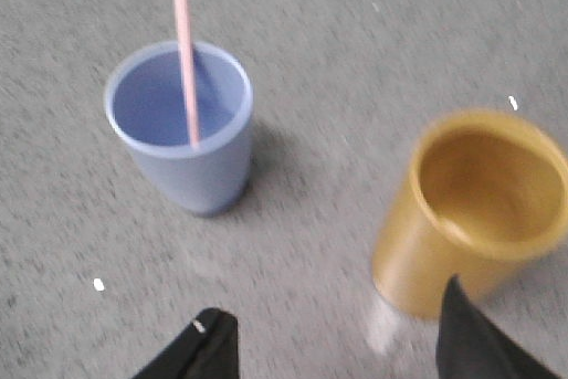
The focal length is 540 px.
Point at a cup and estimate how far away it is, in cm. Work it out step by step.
Location: (203, 177)
Opposite edges: (144, 47), (240, 193)
Apparent size = √((240 - 144)² + (193 - 47)²) = 175 px
Physical size ≈ 11.1 cm
Depth = focal length × physical size / apparent size = 540 × 11.1 / 175 = 34.3 cm
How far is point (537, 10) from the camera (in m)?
0.507
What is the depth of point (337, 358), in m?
0.347
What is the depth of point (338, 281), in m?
0.371
